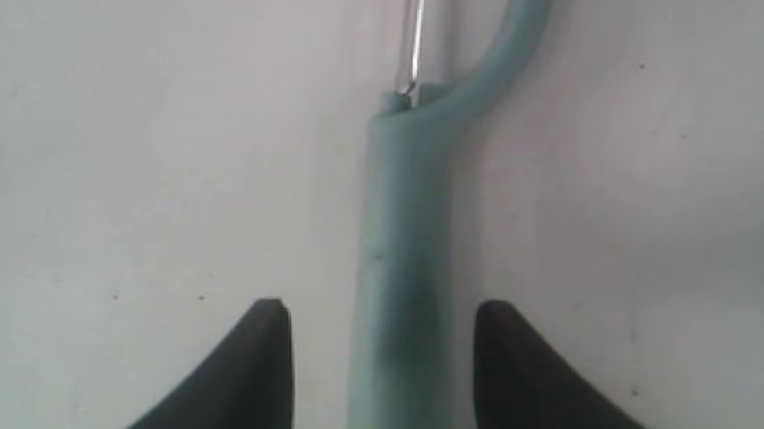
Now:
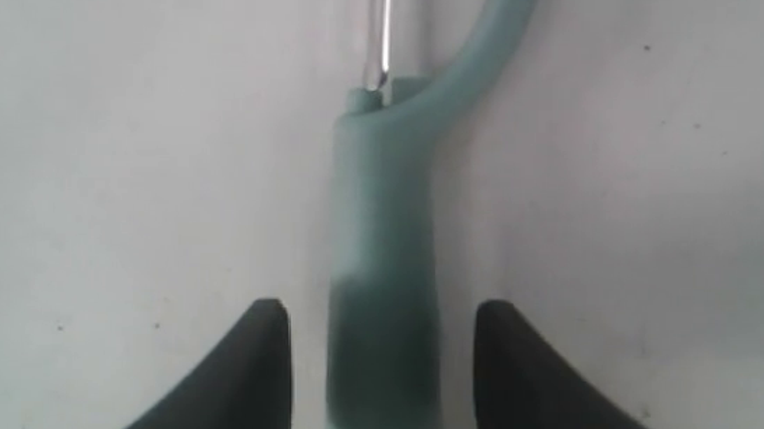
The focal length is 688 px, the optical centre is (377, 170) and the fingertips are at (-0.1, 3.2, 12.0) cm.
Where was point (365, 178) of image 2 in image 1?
[394, 169]
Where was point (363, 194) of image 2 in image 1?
[391, 184]
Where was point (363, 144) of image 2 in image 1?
[392, 140]
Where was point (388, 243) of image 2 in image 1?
[411, 228]
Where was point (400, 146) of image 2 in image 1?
[425, 143]
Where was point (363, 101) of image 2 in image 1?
[393, 103]
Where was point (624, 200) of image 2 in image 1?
[621, 198]
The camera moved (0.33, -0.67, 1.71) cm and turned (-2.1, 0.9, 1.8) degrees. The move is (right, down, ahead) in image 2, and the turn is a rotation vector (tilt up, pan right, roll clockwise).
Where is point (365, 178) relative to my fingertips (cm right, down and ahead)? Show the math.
In image 1: (394, 169)
Lens distortion: small
Corrected for the turn = (394, 169) rotated by (2.1, -0.9, -1.8) degrees = (383, 143)
Parallax in y = 143 − 178 = -35 px
Pixels from centre = 143 − 170 = -27 px
Depth = (focal length × move down − pixels from centre × move ahead) ÷ parallax = (688 × (-0.67) − (-27) × 1.71) ÷ (-35) = (-460.96 − (-46.17)) ÷ (-35) = -414.79 ÷ (-35) = 11.9 cm
Right of the camera = (x − centre x) × depth ÷ focal length = (365 − 377) × 11.9 ÷ 688 = -0.2 cm
Down from the camera = (y − centre y) × depth ÷ focal length = (178 − 170) × 11.9 ÷ 688 = 0.1 cm
Offset = (right, down, depth) − fingertips = (-0.2, 0.1, 11.9) − (-0.1, 3.2, 12.0) = (-0.1, -3.1, -0.1) cm
Would closing now pinch that exact spot? no
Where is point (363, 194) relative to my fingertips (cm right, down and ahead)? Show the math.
In image 1: (391, 184)
Lens distortion: small
Corrected for the turn = (391, 184) rotated by (2.1, -0.9, -1.8) degrees = (380, 159)
Parallax in y = 159 − 194 = -35 px
Pixels from centre = 159 − 170 = -11 px
Depth = (focal length × move down − pixels from centre × move ahead) ÷ parallax = (688 × (-0.67) − (-11) × 1.71) ÷ (-35) = (-460.96 − (-18.81)) ÷ (-35) = -442.15 ÷ (-35) = 12.6 cm
Right of the camera = (x − centre x) × depth ÷ focal length = (363 − 377) × 12.6 ÷ 688 = -0.3 cm
Down from the camera = (y − centre y) × depth ÷ focal length = (194 − 170) × 12.6 ÷ 688 = 0.4 cm
Offset = (right, down, depth) − fingertips = (-0.3, 0.4, 12.6) − (-0.1, 3.2, 12.0) = (-0.2, -2.8, 0.6) cm
Would closing now pinch that exact spot? no
